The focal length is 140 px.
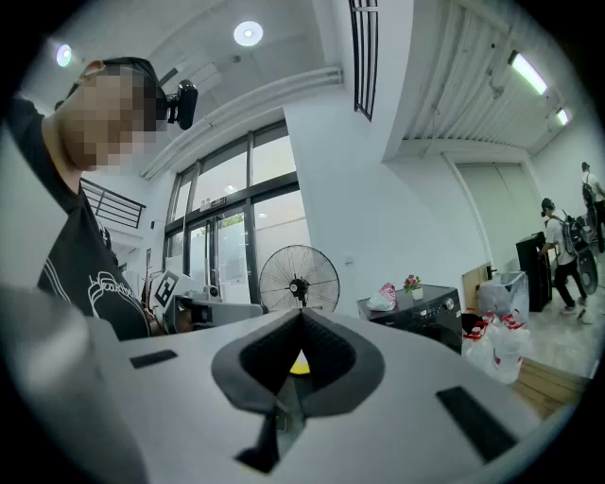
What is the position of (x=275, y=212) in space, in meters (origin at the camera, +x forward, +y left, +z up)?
(2.207, 0.408, 0.432)

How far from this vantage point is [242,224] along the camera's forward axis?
2.318 metres

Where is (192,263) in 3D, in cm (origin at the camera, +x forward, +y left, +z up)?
(242.2, 216.5, -47.0)

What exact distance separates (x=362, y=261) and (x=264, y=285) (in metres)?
1.071

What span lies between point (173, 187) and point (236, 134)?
2.323 metres

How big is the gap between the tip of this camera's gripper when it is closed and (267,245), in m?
2.065

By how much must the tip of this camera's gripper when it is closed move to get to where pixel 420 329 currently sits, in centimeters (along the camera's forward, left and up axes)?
(46.7, -66.0, -44.1)

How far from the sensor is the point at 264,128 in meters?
2.798

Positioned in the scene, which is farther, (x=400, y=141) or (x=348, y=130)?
(x=348, y=130)

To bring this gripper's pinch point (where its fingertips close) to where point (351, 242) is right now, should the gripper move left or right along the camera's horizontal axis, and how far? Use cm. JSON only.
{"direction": "right", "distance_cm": 56.3}

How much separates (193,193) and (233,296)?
2.673 meters

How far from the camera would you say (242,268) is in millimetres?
2134

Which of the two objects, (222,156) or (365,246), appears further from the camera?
(222,156)

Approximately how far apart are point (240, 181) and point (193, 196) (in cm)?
145.1

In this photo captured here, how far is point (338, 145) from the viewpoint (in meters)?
1.865

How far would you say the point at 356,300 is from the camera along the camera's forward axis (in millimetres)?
1404

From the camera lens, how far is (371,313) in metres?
0.746

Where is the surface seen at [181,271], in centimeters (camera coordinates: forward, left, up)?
(238.8, 246.7, -65.9)

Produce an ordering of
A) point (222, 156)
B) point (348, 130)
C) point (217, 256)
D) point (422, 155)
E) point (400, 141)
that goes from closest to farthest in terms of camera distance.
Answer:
point (400, 141), point (422, 155), point (348, 130), point (217, 256), point (222, 156)

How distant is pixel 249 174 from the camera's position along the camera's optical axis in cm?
246.3

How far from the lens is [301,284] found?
1.292 m

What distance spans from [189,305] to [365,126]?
9.276 feet

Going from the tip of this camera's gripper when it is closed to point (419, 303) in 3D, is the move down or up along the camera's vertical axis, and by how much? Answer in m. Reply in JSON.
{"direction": "down", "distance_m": 0.308}

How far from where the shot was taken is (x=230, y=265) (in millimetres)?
2208

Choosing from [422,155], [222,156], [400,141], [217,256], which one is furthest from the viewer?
[222,156]

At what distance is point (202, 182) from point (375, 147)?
3.620 m

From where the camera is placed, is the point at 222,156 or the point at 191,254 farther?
the point at 222,156
